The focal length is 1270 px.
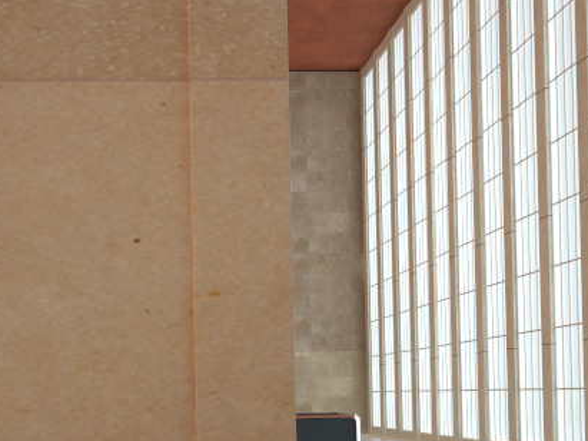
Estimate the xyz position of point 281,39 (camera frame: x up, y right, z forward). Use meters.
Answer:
(1.00, -0.08, 7.23)

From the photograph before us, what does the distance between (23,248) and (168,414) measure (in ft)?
3.96

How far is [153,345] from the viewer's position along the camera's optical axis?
6.94 meters

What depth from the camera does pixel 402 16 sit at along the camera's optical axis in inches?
2126

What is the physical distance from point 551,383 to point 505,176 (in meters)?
7.31

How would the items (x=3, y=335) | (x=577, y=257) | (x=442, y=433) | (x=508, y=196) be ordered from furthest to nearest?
(x=442, y=433) → (x=508, y=196) → (x=577, y=257) → (x=3, y=335)

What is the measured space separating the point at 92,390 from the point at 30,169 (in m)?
1.25

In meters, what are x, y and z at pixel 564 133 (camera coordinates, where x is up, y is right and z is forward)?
(2.25, 7.17, 34.50)

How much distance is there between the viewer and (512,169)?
3874 centimetres

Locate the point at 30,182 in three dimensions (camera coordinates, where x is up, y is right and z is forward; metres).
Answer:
(0.21, -1.44, 6.97)

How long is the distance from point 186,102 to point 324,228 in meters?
55.0

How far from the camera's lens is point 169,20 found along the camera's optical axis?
23.6ft

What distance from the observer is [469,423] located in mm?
43341

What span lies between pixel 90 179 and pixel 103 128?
0.29m

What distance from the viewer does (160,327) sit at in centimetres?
695

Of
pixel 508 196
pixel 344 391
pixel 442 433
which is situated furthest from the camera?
pixel 344 391

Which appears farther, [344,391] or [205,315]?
[344,391]

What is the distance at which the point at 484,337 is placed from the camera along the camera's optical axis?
41.4 metres

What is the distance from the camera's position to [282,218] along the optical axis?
7.09m

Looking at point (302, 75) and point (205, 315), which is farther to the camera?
point (302, 75)

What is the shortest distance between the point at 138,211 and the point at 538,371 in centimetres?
3044

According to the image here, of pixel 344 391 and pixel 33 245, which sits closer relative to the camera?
pixel 33 245

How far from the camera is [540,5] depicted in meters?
36.3
